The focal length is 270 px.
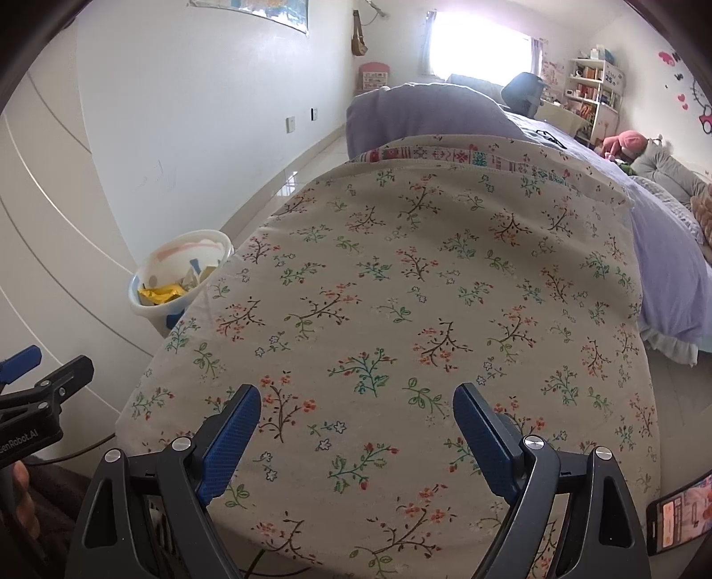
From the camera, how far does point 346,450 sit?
185mm

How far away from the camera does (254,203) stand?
1.032 m

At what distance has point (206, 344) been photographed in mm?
243

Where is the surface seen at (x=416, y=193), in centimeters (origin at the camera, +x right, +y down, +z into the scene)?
(7.7, -15.7, 33.1)

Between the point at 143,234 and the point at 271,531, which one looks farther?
the point at 143,234

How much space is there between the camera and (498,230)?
0.302 metres

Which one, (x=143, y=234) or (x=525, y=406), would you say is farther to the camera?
(x=143, y=234)

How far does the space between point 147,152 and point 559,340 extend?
0.892 m

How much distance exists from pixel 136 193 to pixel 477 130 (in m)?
0.722

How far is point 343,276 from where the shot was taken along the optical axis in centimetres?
30.7

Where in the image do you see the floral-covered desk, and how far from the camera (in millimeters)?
[401,290], 293 millimeters

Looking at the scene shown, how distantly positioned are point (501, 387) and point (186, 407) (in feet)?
0.925

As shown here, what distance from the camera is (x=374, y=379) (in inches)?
8.87

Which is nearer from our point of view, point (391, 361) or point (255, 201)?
point (391, 361)

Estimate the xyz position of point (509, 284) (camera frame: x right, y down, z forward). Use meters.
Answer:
(0.190, -0.036, 0.305)

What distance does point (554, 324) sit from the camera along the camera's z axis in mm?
263

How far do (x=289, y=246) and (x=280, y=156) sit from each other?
43.89 inches

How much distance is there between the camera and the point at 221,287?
29.4 cm
